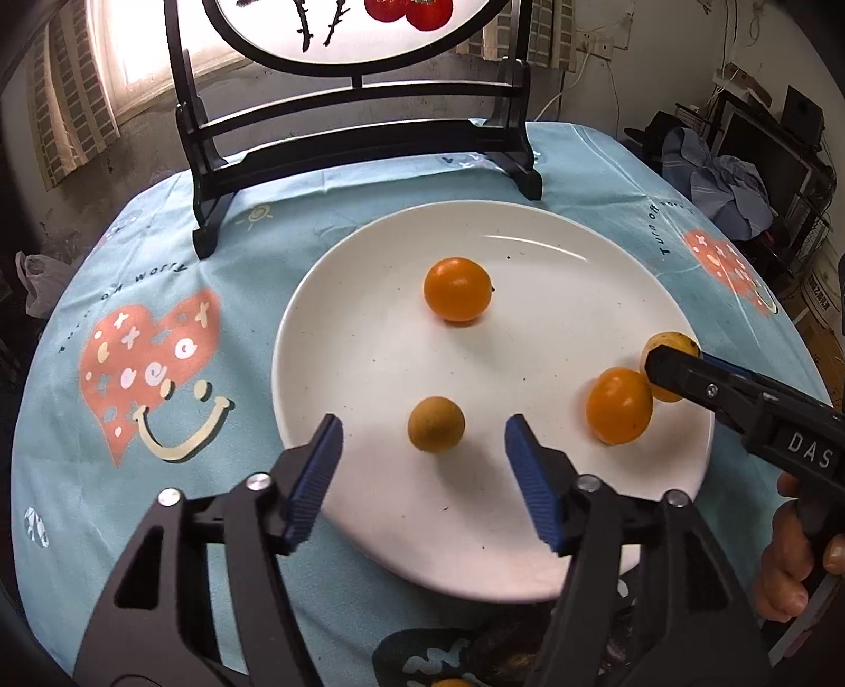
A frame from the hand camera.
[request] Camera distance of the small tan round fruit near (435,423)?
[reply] 13.0 cm.
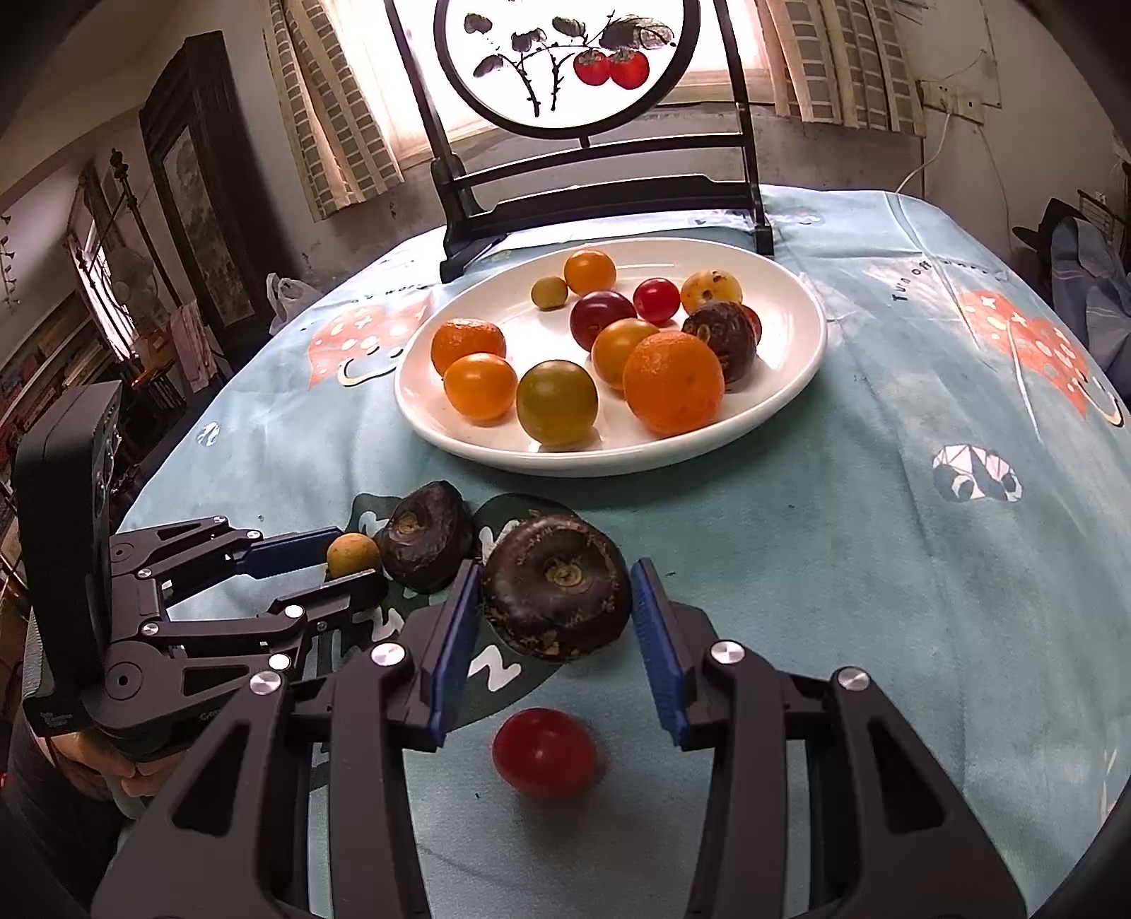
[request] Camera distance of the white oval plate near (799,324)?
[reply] 21.1 cm.
